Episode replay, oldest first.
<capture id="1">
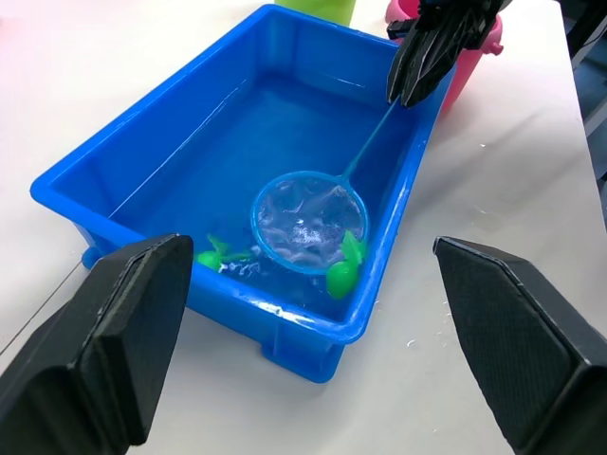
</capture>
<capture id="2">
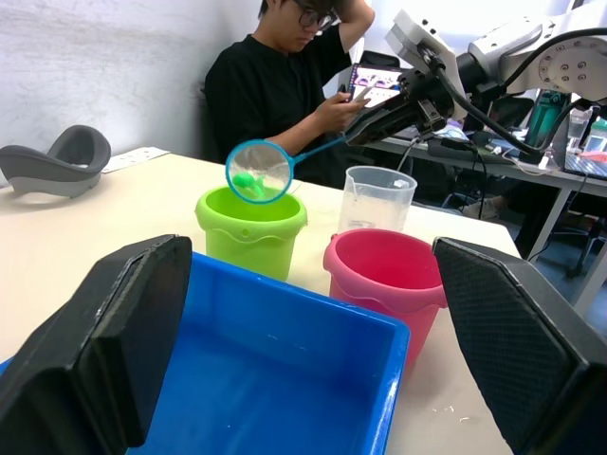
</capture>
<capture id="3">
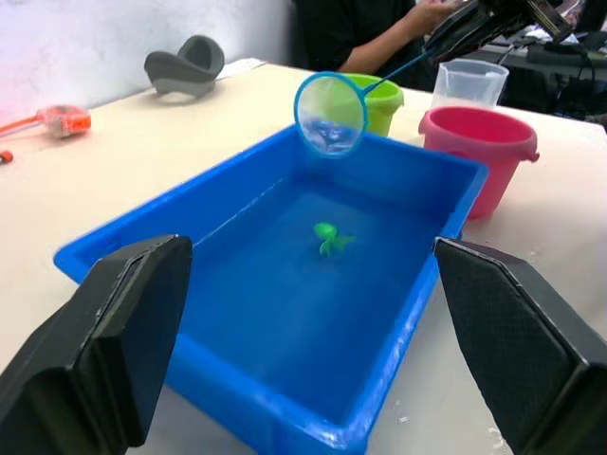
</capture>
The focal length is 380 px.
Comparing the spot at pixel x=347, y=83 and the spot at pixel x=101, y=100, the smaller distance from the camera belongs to the spot at pixel x=347, y=83.
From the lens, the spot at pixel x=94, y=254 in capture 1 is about 0.244 m away.
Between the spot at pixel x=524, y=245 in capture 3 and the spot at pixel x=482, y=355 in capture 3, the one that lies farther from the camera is the spot at pixel x=524, y=245 in capture 3.
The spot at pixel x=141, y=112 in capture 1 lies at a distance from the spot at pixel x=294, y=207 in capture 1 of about 0.128 m.
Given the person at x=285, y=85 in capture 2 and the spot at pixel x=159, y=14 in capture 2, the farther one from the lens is the person at x=285, y=85 in capture 2.
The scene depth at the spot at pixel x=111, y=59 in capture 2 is 0.788 m.
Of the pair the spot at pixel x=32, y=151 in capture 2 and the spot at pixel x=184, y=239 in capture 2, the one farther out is the spot at pixel x=32, y=151 in capture 2.
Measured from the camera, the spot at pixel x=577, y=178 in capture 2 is 1.164 m away.
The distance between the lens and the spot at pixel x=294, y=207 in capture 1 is 0.225 m.
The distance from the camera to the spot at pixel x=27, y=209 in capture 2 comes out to 0.560 m.
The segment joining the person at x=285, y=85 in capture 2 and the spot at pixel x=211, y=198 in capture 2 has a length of 0.729 m.
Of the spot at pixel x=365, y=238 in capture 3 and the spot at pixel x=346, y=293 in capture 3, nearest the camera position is the spot at pixel x=346, y=293 in capture 3.
